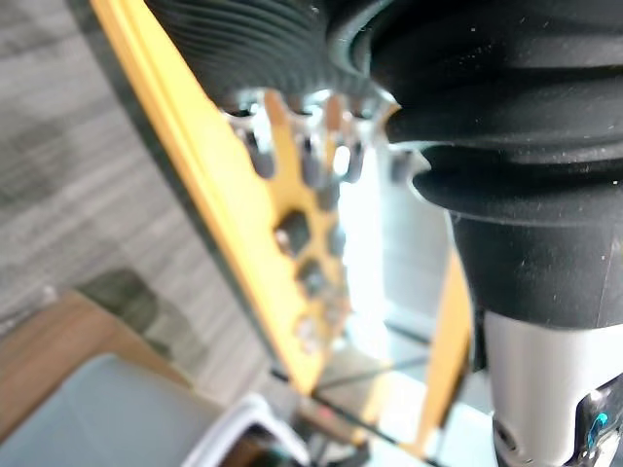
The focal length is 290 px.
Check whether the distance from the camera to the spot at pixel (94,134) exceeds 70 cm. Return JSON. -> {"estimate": false}
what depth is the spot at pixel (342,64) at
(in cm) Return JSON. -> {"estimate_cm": 7.5}
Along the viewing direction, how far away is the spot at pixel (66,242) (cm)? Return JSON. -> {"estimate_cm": 53.8}
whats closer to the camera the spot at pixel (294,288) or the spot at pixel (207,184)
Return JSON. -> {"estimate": "spot at pixel (207,184)"}
